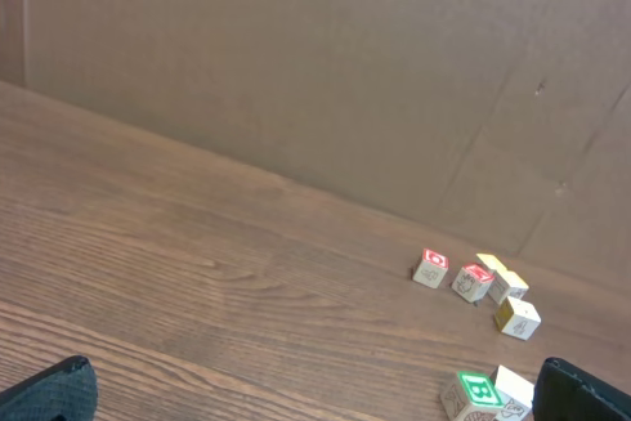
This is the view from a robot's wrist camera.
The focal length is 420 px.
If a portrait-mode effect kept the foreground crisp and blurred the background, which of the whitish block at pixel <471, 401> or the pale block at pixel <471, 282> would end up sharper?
The whitish block

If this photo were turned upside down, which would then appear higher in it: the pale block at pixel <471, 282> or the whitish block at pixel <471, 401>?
The whitish block

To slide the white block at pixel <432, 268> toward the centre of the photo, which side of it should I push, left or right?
Right

